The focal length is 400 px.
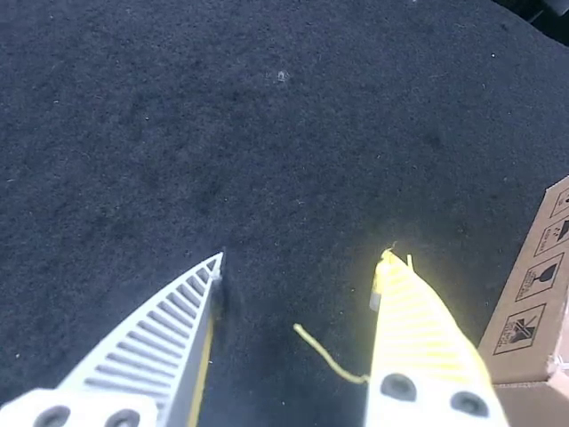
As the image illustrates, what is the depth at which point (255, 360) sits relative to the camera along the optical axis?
0.167 meters

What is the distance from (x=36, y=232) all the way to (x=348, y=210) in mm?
145

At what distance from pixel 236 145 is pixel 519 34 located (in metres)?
0.259

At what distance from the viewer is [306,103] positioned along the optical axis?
0.781 ft

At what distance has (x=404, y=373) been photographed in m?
0.079

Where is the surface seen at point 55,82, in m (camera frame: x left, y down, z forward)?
(0.113, -0.065, 0.210)

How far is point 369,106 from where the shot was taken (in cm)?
24.7

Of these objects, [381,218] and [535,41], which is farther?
[535,41]

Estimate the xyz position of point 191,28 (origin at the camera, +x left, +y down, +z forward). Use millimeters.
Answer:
(50, -109, 248)

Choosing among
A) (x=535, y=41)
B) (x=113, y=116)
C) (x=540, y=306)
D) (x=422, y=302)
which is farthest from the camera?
(x=535, y=41)

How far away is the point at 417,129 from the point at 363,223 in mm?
79

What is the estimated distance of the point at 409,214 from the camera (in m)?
0.215

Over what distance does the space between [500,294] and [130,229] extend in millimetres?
181

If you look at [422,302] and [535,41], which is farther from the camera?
[535,41]

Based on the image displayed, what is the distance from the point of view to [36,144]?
19.2 cm

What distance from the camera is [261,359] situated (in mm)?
168

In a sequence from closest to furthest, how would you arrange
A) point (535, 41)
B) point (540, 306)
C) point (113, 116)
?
1. point (540, 306)
2. point (113, 116)
3. point (535, 41)

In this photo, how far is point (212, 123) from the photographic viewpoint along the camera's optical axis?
0.218m

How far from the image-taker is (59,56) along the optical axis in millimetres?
219

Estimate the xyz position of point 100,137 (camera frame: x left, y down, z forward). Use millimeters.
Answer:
(86, -35, 201)

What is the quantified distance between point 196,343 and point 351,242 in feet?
0.398

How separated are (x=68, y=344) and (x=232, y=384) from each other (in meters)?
0.066

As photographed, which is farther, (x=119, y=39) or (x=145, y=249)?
(x=119, y=39)
